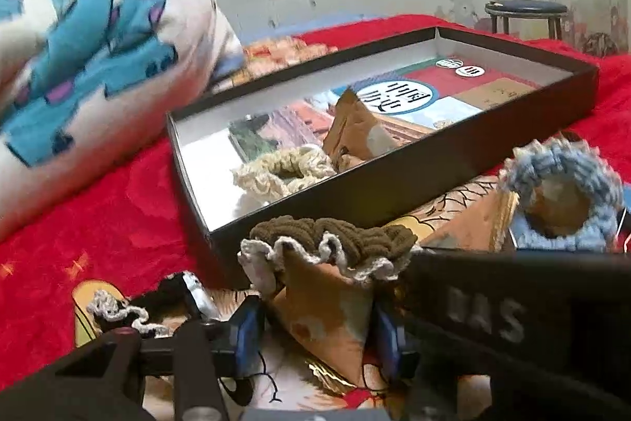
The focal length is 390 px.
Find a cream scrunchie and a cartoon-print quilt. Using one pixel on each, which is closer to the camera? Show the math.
Cream scrunchie: at (305, 166), depth ≈ 22.5 cm
Cartoon-print quilt: at (51, 79), depth ≈ 30.7 cm
Depths: 22.5 < 30.7
Answer: cream scrunchie
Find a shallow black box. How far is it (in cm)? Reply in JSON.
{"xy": [377, 192], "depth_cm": 19.2}
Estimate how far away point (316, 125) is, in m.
0.31
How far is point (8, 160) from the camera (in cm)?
28.2
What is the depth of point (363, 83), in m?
0.37
